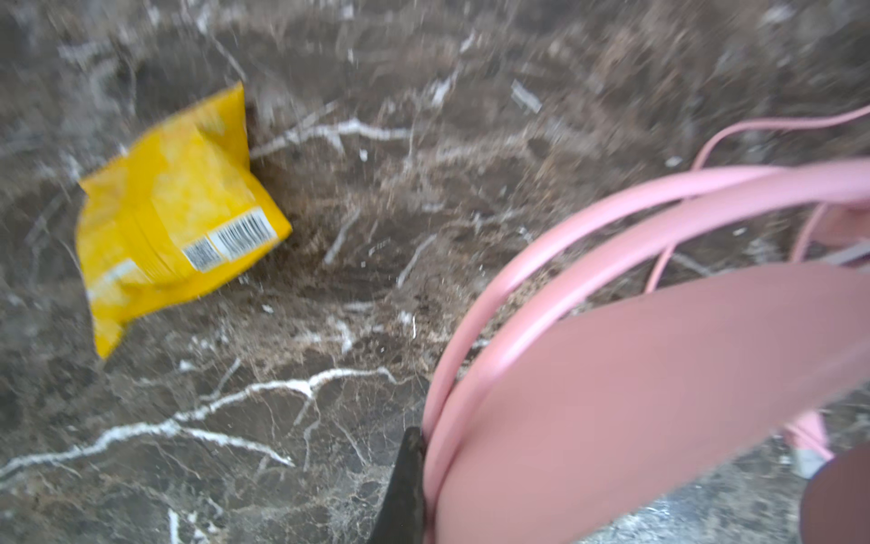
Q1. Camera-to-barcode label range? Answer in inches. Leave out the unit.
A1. 6.5

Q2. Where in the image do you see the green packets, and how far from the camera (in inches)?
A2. not visible

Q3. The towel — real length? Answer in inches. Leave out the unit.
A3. no towel visible

